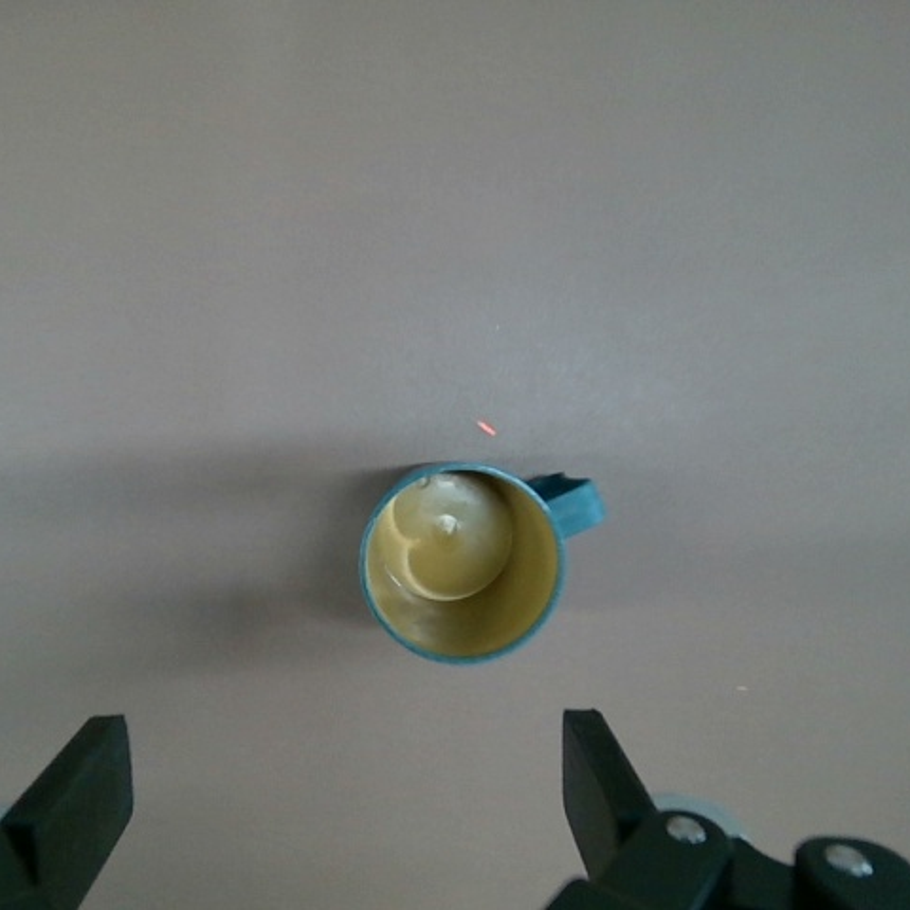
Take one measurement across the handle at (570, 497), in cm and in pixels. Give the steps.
Physical size ≈ 2.0 cm
Edges: (550, 510), (592, 484)
Apparent size = √((592 - 550)² + (510 - 484)²) = 49 px
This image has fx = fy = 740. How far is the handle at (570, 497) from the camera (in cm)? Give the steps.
Distance = focal length × physical size / apparent size = 740 × 2.0 / 49 = 30.2 cm
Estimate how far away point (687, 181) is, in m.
0.37
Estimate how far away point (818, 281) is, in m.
0.38
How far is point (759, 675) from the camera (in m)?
0.39
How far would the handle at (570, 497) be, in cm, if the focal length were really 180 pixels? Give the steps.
Distance = focal length × physical size / apparent size = 180 × 2.0 / 49 = 7.3 cm
